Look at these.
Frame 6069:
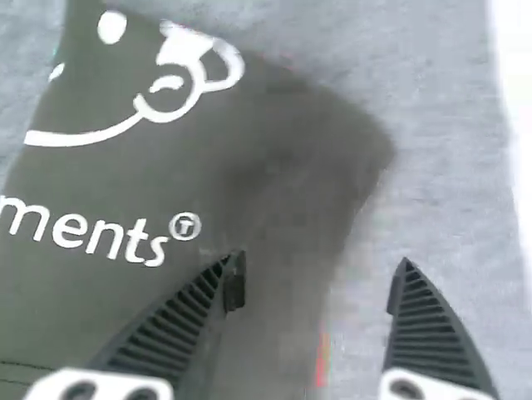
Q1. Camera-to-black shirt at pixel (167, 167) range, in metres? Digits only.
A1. 0.159

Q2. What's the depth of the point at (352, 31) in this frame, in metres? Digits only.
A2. 0.256

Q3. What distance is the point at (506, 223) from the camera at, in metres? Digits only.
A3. 0.306

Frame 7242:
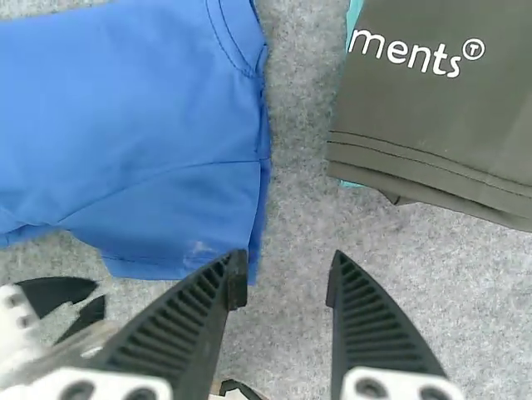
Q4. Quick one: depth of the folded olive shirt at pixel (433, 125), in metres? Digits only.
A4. 0.217

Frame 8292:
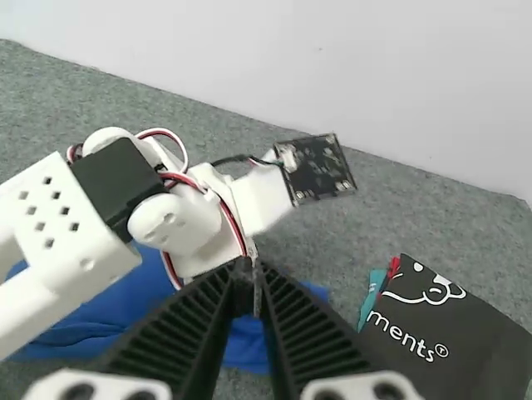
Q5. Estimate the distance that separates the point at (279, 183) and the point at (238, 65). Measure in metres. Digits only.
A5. 0.348

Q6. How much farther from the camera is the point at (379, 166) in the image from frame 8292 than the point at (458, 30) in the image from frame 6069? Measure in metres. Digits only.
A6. 0.286

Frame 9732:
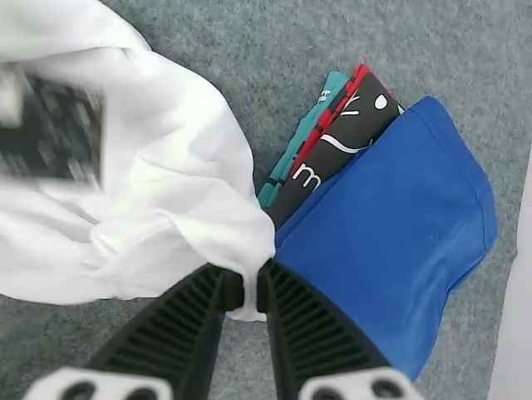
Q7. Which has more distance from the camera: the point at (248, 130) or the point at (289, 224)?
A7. point at (248, 130)

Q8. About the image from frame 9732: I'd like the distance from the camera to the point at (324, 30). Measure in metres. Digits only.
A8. 0.314

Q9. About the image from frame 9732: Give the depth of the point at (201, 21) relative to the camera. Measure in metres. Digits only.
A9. 0.263

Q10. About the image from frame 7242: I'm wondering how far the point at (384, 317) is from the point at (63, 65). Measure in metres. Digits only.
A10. 0.254

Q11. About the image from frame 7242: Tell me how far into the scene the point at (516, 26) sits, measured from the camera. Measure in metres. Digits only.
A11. 0.213

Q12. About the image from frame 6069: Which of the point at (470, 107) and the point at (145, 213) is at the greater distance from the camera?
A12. point at (470, 107)

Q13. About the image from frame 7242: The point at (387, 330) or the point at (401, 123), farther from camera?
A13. point at (401, 123)

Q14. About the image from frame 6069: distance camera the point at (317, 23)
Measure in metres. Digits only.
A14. 0.247

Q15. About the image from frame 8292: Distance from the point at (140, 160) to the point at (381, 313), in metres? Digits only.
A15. 0.280

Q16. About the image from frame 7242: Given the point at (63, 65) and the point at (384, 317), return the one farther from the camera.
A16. point at (63, 65)

